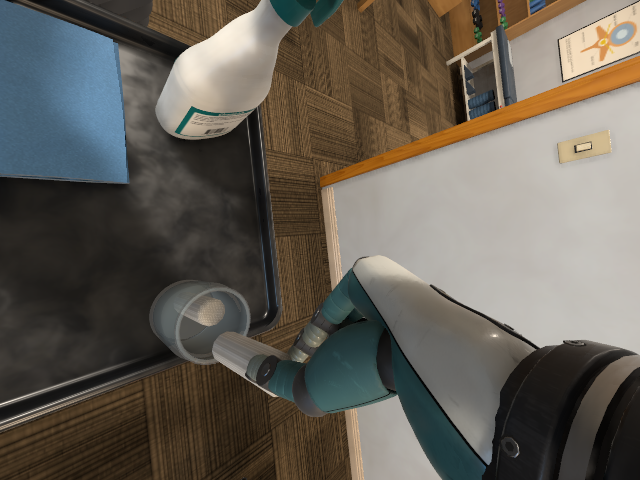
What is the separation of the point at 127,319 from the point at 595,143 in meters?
1.237

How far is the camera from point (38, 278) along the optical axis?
230 mm

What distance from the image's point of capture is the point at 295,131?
1515 mm

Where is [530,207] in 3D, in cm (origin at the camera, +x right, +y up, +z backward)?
(76.0, 11.7, -88.7)

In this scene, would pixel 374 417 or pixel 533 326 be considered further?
pixel 374 417

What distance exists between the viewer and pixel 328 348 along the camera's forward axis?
0.101m

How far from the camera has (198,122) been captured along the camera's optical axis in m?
0.285

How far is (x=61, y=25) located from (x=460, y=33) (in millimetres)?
5318

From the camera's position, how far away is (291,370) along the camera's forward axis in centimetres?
12.3

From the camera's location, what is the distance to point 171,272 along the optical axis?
1.001 ft

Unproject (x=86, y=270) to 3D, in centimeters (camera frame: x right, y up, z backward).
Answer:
(-24.1, -3.1, -25.3)

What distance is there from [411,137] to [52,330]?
2954 mm

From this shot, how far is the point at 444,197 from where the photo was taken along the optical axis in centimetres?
109.4

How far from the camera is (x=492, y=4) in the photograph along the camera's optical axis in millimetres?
3757

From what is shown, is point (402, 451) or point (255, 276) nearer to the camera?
point (255, 276)

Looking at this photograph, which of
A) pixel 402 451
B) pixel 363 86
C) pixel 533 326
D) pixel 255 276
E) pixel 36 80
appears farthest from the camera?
pixel 363 86

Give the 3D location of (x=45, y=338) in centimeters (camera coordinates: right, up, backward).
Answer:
(-25.7, -9.2, -23.0)

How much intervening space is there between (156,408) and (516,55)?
5540 mm

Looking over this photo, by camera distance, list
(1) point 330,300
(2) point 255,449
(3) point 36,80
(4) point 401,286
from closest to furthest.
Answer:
(4) point 401,286 < (1) point 330,300 < (3) point 36,80 < (2) point 255,449

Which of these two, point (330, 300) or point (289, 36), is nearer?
point (330, 300)

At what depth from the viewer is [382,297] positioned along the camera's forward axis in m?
0.103

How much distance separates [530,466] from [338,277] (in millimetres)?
1545

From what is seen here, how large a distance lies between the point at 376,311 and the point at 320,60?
2.074m
